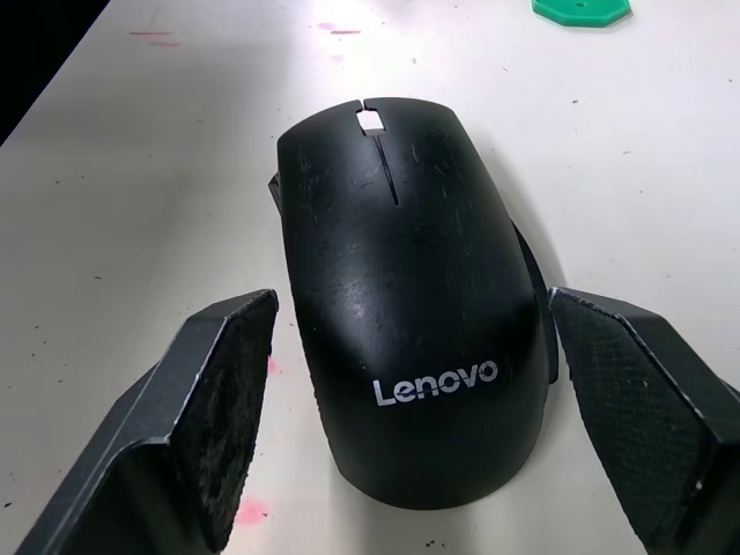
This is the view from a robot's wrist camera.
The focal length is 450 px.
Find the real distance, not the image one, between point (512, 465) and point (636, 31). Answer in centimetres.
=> Roughly 21.1 centimetres in a straight line.
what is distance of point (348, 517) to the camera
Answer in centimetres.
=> Roughly 10.3 centimetres.
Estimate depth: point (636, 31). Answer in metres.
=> Its depth is about 0.210 metres.
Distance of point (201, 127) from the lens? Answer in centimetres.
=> Roughly 18.1 centimetres from the viewpoint.
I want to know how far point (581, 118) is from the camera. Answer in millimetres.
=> Roughly 174 millimetres.
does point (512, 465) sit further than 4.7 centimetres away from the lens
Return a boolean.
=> True
